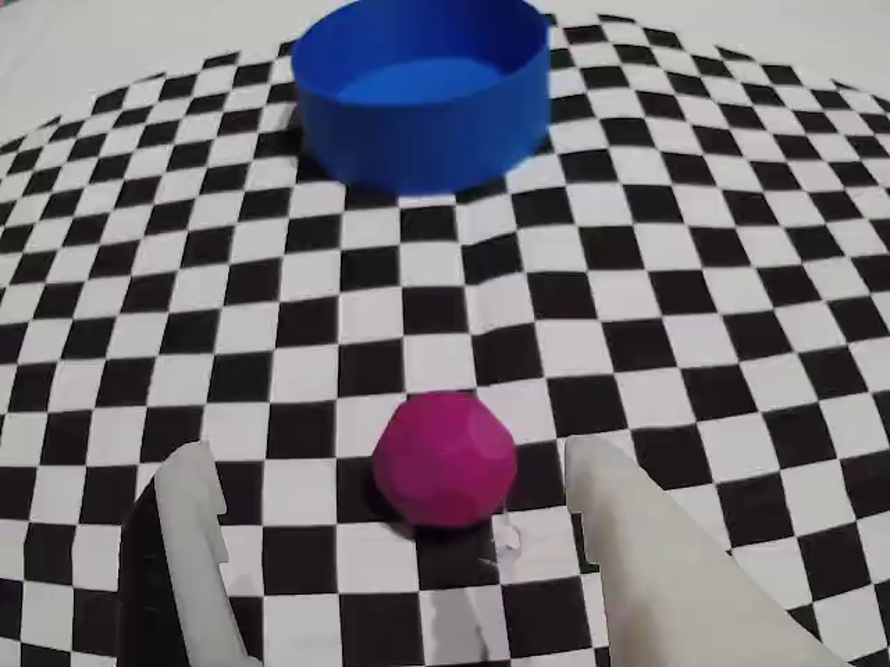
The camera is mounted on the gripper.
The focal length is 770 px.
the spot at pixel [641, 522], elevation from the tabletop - 95 mm.
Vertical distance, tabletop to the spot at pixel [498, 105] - 33 mm.
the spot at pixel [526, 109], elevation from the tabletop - 25 mm.
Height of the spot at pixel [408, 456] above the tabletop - 29 mm.
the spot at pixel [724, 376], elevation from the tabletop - 0 mm.
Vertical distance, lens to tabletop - 176 mm.
